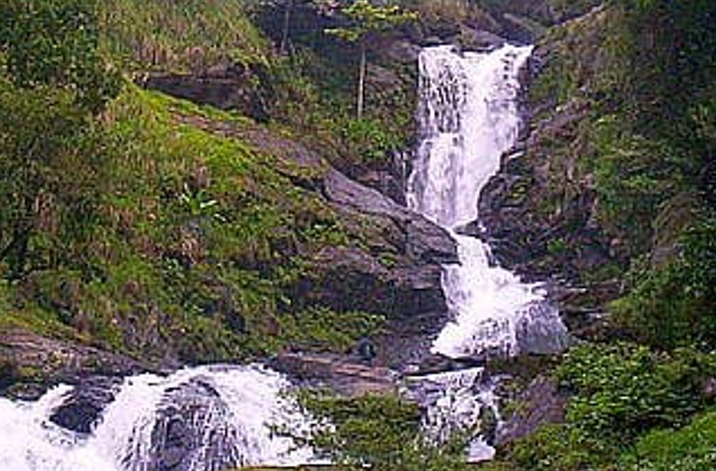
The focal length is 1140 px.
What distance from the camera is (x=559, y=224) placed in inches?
827

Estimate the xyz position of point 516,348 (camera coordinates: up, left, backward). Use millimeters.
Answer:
(-1678, -2362, -17097)

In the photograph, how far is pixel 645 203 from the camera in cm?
1482

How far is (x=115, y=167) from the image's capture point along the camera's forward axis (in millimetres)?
15633

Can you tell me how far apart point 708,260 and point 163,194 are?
9.67m

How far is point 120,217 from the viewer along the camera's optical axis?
16920mm

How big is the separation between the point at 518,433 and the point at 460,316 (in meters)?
8.27

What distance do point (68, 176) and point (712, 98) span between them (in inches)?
321

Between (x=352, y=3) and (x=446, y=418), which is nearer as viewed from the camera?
(x=446, y=418)

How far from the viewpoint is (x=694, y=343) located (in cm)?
1100

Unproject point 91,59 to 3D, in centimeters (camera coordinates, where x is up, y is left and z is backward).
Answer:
(240, 365, -1554)

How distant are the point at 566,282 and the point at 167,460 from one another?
9415 millimetres

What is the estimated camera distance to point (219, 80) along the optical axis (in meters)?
22.4

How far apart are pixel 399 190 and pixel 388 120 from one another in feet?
6.41

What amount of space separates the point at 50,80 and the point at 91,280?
289 centimetres

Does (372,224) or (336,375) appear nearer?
(336,375)

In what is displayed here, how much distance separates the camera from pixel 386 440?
8.48 metres

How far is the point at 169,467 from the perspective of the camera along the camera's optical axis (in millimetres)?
11886

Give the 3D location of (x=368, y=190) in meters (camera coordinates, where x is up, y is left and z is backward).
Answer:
(0.87, -0.19, -22.07)

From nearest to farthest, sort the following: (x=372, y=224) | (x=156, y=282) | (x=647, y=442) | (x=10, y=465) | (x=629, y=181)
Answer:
(x=647, y=442)
(x=10, y=465)
(x=629, y=181)
(x=156, y=282)
(x=372, y=224)

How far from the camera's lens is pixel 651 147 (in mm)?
13639

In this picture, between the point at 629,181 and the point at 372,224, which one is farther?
the point at 372,224

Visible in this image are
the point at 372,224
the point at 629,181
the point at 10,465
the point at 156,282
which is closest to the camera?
the point at 10,465
